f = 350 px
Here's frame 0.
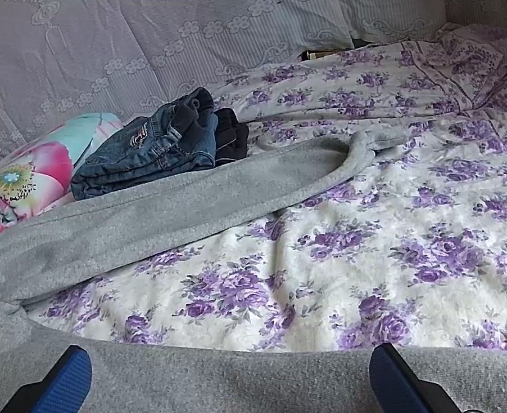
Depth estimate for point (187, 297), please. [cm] Approx. 23.7 cm
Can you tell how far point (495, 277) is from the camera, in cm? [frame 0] Approx. 17.5 cm
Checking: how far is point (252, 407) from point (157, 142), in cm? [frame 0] Approx. 39.6 cm
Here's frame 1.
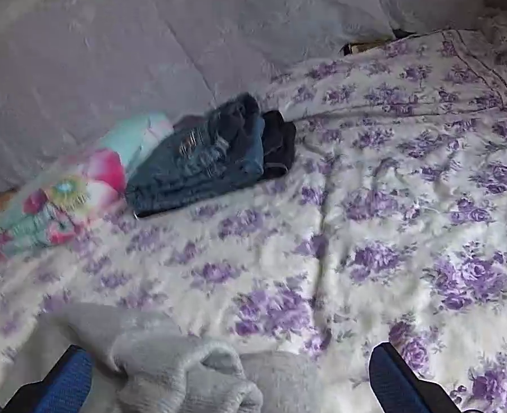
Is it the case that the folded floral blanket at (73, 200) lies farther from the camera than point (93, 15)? No
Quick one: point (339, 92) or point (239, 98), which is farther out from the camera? Point (339, 92)
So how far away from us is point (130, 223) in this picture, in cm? Approx. 55.0 cm
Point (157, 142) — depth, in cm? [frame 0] Approx. 46.2 cm
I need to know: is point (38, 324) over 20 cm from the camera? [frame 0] Yes
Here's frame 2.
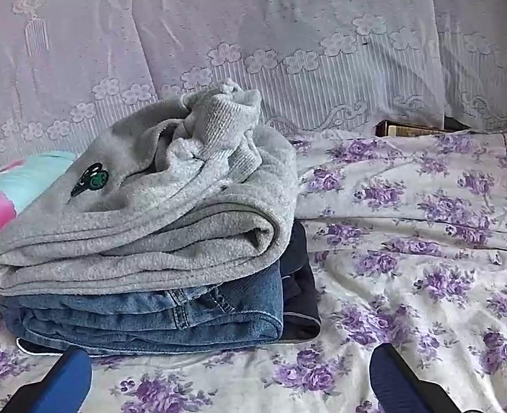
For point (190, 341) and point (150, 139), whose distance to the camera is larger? Point (150, 139)
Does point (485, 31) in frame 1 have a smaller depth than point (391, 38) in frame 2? No
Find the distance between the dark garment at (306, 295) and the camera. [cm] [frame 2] Approx. 28.1 cm
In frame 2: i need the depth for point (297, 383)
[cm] Approx. 20.1 cm
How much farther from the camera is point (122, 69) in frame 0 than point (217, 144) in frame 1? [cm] 28.2 cm
